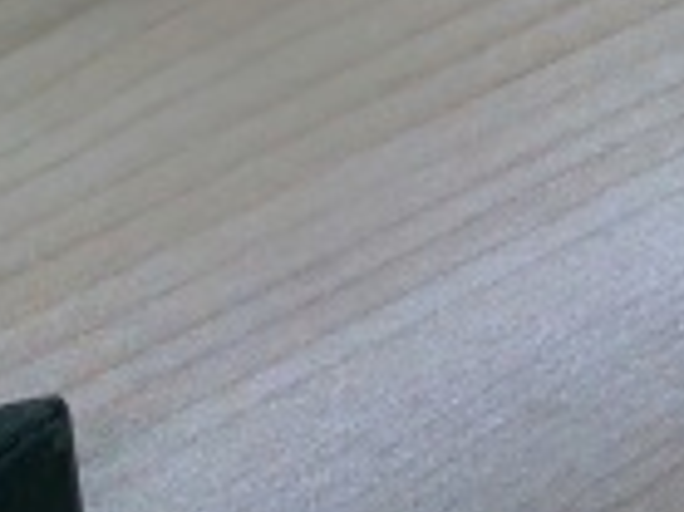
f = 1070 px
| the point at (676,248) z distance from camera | 11.7 centimetres. |
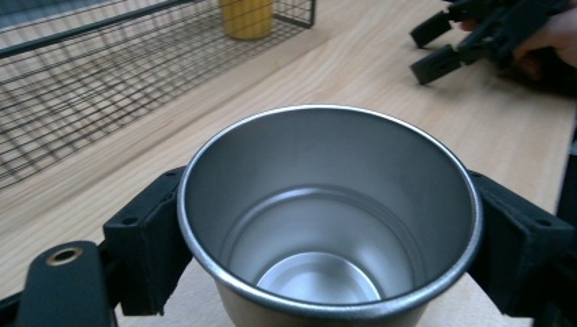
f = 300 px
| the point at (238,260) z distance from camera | 11.1 centimetres. |
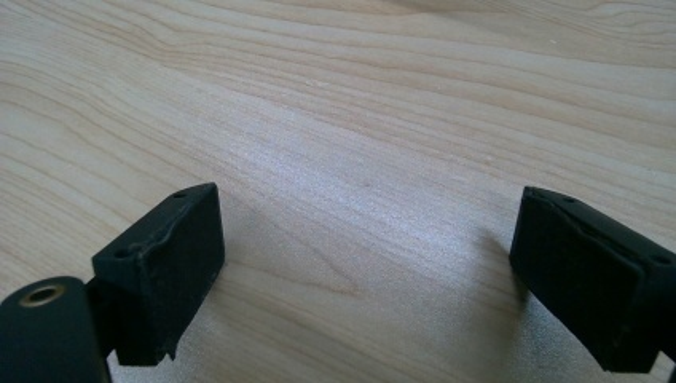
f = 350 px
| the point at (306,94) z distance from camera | 12.8 centimetres. |
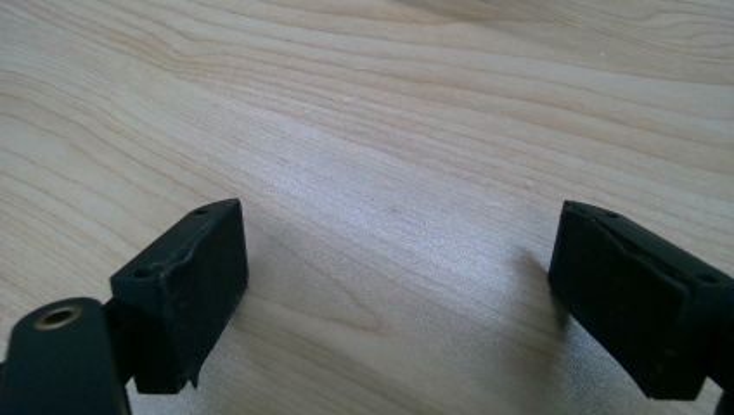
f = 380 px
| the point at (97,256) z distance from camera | 10.4 centimetres. |
